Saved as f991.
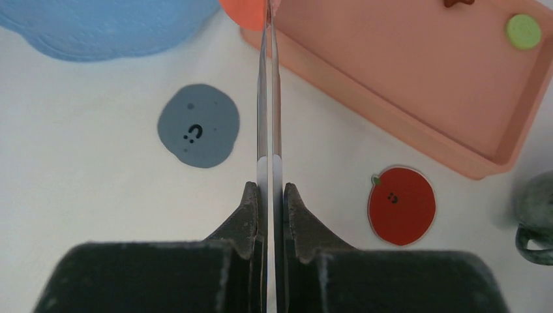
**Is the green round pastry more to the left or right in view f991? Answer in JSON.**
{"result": "right"}

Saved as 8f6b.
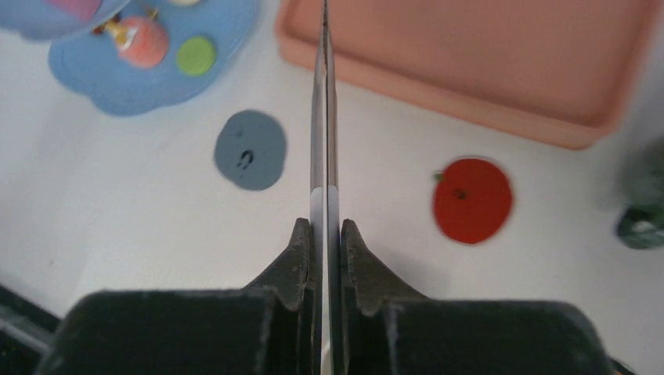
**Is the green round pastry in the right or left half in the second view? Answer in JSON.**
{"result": "left"}

